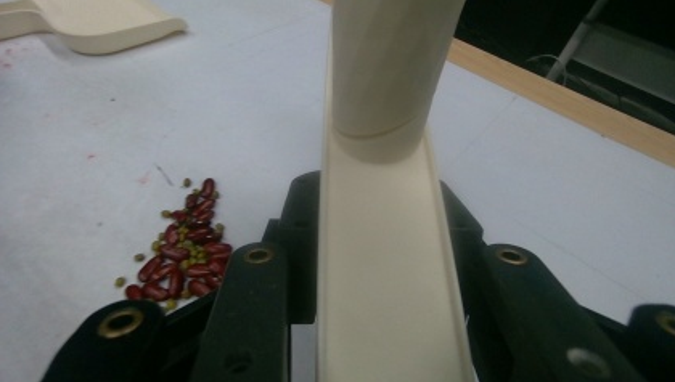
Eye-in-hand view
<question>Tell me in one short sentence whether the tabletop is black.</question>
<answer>No, the tabletop is white.</answer>
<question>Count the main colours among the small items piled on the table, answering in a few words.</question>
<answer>Two colours.</answer>
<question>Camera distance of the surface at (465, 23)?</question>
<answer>1707 mm.</answer>
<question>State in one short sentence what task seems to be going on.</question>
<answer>The gripper seems to be using a cream-coloured tool to sweep up spilled beans.</answer>
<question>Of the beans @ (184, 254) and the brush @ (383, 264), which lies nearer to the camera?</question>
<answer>The brush.</answer>
